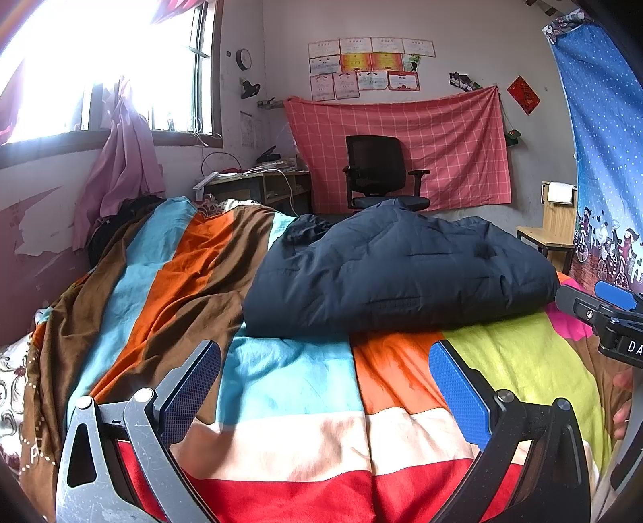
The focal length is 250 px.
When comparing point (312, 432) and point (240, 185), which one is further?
point (240, 185)

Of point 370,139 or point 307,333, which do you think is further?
point 370,139

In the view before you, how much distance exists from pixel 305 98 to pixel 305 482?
232.9 centimetres

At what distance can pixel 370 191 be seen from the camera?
1.856 meters

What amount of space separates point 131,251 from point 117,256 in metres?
0.053

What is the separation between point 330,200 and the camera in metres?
2.015

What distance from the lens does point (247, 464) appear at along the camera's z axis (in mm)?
170

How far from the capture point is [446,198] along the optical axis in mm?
1875

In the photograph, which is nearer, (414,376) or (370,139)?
(414,376)

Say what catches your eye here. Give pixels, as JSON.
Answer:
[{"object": "window", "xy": [107, 67]}]

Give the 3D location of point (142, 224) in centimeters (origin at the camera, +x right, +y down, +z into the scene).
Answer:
(-54.7, -12.0, 61.1)

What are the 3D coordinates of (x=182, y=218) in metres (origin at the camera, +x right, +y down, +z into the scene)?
(-0.439, -0.141, 0.691)

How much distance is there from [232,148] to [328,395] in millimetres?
1599

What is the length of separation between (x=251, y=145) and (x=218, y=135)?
0.461m

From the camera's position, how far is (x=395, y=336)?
33.4 centimetres

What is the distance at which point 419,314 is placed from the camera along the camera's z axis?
0.304 m

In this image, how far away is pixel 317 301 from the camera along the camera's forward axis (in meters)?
0.334

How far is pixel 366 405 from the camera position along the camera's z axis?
246 mm
